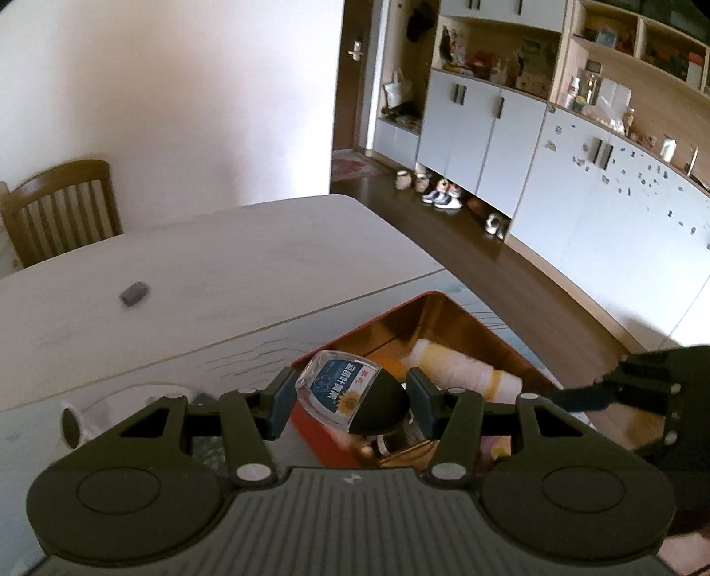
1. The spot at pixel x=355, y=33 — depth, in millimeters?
~2239 millimeters
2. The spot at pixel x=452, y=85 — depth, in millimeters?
~1891 millimeters
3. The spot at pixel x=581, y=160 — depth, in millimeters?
~1333 millimeters
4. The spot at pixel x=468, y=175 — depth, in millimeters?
~2093 millimeters
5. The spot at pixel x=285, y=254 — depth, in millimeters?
~453 millimeters
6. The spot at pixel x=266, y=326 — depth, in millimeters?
~356 millimeters
